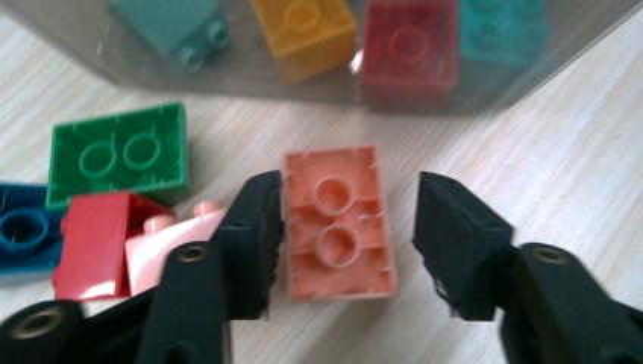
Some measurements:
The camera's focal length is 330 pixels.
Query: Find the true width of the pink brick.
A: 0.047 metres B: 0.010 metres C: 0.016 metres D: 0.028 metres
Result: D
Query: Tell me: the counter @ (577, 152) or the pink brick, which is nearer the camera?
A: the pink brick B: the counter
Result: A
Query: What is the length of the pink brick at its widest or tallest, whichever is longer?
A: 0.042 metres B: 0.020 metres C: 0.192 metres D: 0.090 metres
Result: A
